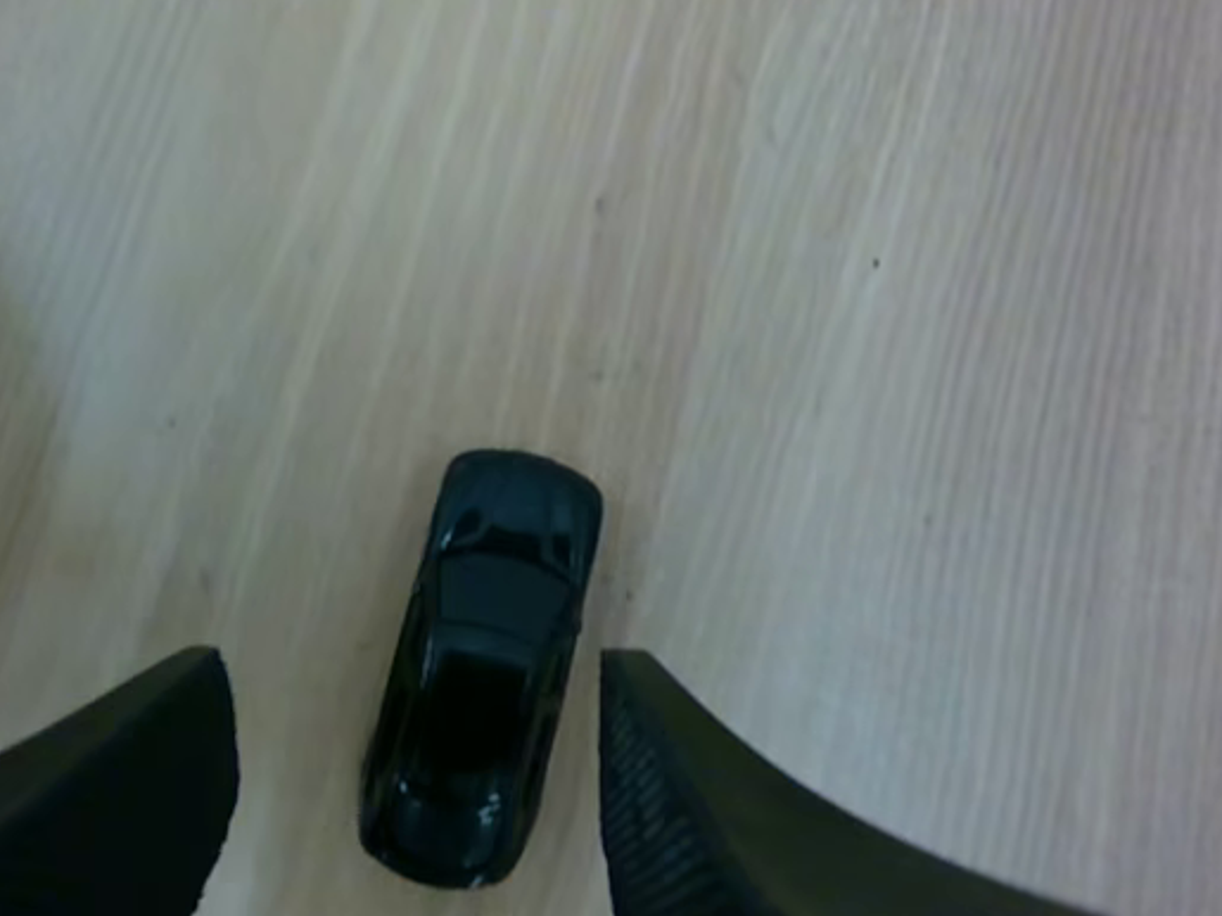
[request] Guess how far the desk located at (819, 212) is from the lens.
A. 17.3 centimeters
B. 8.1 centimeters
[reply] A
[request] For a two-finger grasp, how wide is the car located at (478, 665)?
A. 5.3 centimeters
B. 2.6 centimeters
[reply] B
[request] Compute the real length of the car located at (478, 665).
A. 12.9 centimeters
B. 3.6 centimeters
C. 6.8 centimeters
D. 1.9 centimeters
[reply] C
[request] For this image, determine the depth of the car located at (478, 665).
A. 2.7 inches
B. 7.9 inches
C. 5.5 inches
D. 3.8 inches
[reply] C
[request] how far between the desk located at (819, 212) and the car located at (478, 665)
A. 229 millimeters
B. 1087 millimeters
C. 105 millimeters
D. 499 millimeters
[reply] C
